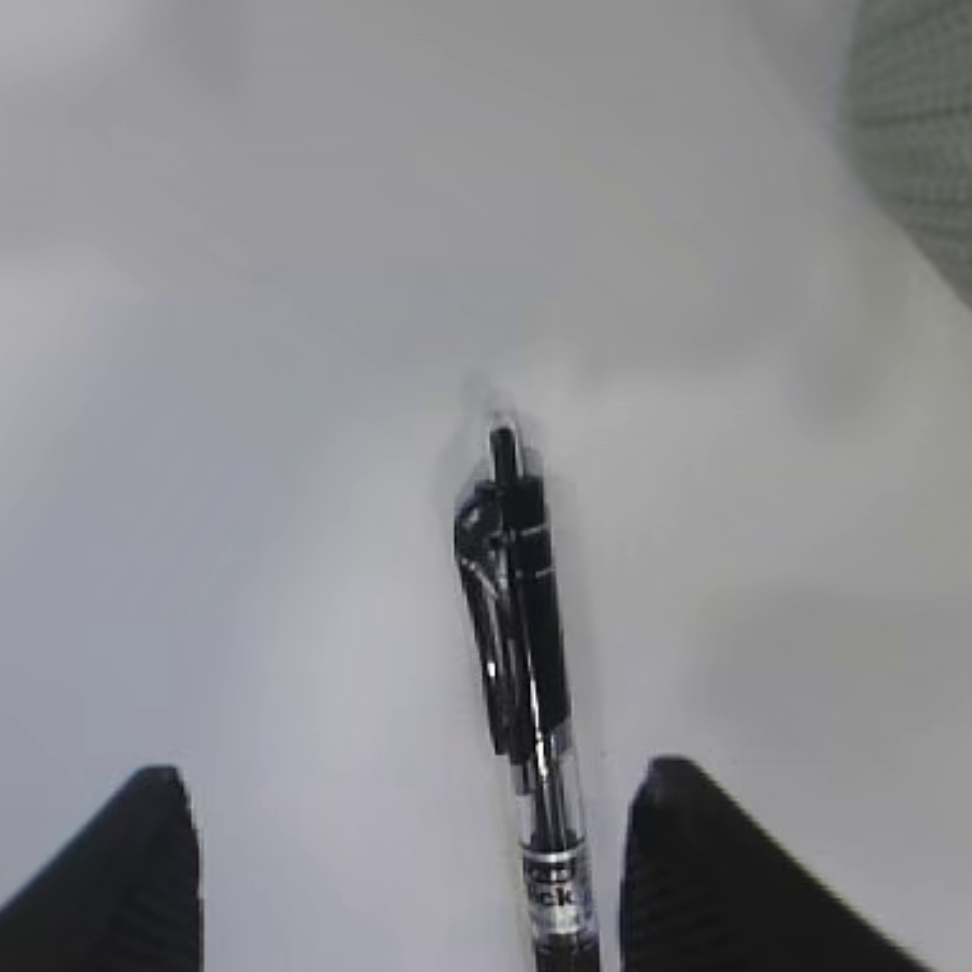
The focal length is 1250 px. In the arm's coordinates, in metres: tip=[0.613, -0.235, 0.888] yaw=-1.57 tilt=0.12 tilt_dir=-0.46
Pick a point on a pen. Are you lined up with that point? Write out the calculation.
Pen: at (501, 526)
Spot straight below the gripper: (365, 512)
Error right in the picture ≈ 0.022 m
Error up in the picture ≈ -0.001 m
Picture right, in the arm's axes = (cos(yaw), sin(yaw)) = (cos(-1.57), sin(-1.57)) = (0.001, -1.000)
Picture up, in the arm's axes = (-sin(yaw), cos(yaw)) = (1.000, 0.001)
Move = error right × picture right + error up × picture up = 0.022 × (0.001, -1.000) + (-0.001) × (1.000, 0.001) = (-0.001, -0.022) m
Target = tip + move = (0.613, -0.235) + (-0.001, -0.022) = (0.612, -0.257) m
Length of the move = √((-0.001)² + (-0.022)²) = 0.022 m
Lined up (within 0.02 m)? 0.022 ≥ 0.02, so no
